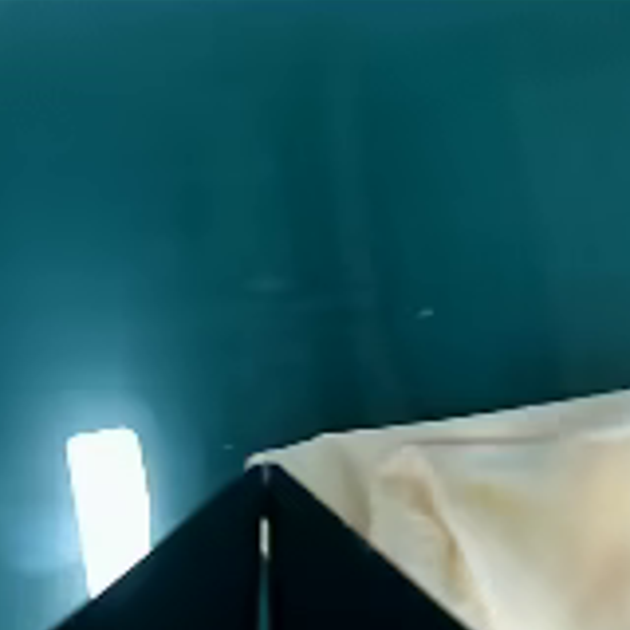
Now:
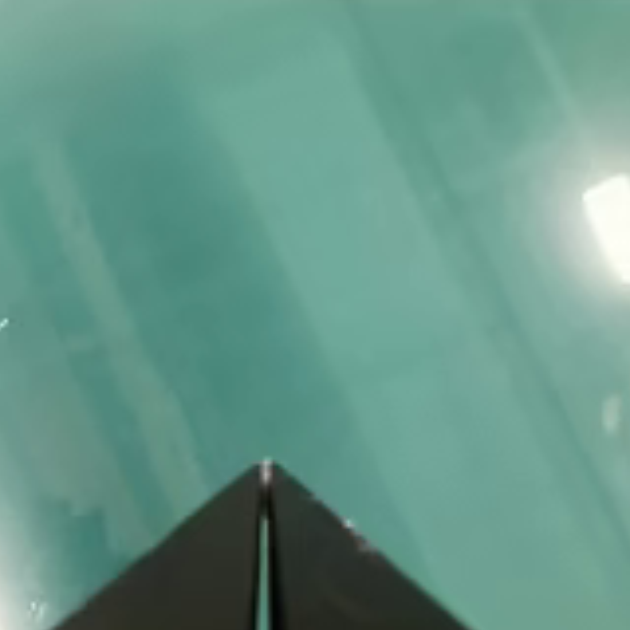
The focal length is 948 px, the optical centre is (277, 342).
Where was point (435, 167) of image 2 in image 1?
out of view
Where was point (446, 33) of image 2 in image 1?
out of view
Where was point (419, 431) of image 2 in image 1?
out of view
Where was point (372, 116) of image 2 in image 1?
out of view
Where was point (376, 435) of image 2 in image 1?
out of view
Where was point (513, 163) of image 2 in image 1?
out of view
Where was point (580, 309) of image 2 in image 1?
out of view
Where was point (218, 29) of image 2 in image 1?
out of view
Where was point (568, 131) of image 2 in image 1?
out of view
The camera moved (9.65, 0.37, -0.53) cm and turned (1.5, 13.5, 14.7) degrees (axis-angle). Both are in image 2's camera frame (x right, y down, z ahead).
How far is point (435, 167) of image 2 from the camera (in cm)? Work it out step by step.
Same point in image 1: out of view, so can't triangulate
Estimated depth: about 53.3 cm
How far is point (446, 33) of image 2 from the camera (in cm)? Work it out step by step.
Same point in image 1: out of view, so can't triangulate
Estimated depth: about 55.9 cm
